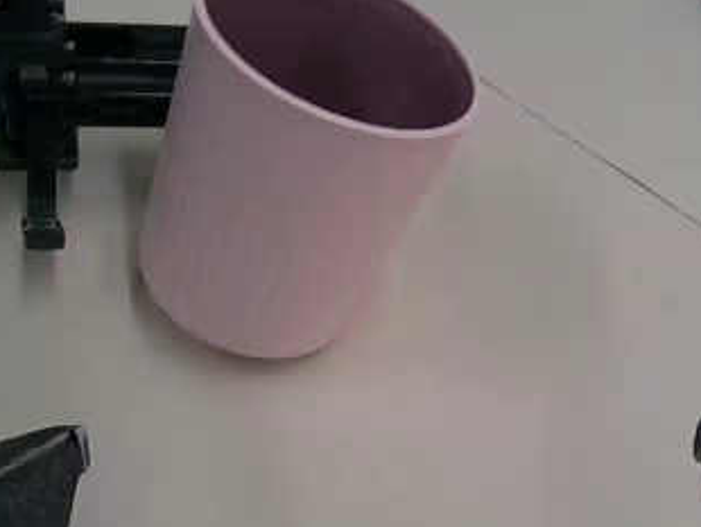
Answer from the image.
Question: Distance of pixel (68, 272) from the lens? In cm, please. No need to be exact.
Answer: around 30 cm

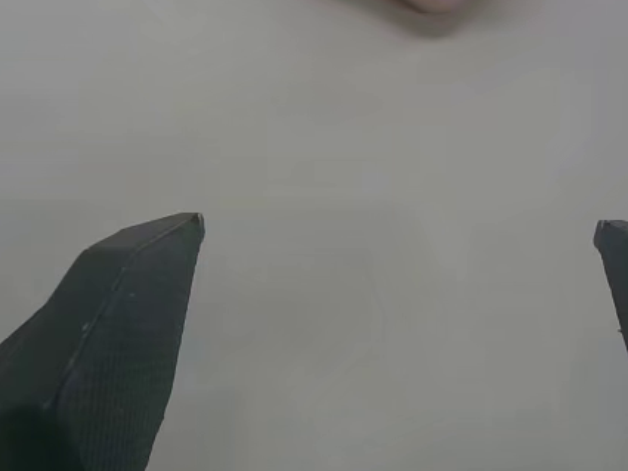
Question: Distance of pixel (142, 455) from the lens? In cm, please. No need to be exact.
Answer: around 8 cm

